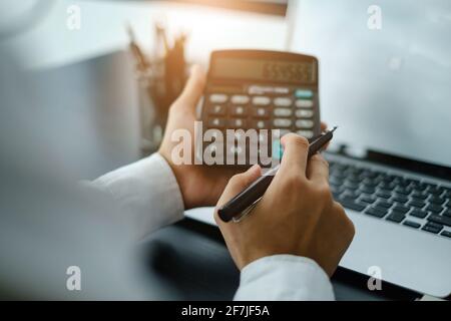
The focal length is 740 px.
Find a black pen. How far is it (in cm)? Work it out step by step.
Location: (264, 185)
Edge pixels: (220, 218), (336, 128)
Size in the image = sqrt((336 - 220)^2 + (218 - 128)^2) = 147 px
Actual size: about 13.2 cm
Depth = focal length * actual size / size in the image = 740 * 13.2 / 147 = 66.4 cm
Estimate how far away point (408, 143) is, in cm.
92.4
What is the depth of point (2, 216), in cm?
53.8
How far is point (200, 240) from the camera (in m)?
0.804
